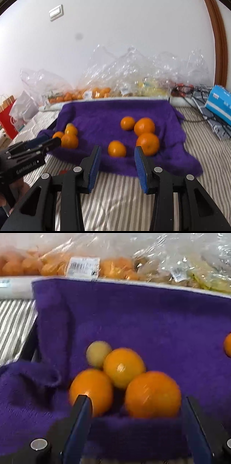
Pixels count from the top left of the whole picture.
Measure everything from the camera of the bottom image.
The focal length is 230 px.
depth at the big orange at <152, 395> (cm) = 15.0
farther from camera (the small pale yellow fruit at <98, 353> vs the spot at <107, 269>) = spot at <107, 269>
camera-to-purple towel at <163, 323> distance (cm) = 28.1
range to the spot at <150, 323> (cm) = 27.7
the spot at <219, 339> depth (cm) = 26.9
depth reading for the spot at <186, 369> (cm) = 22.0
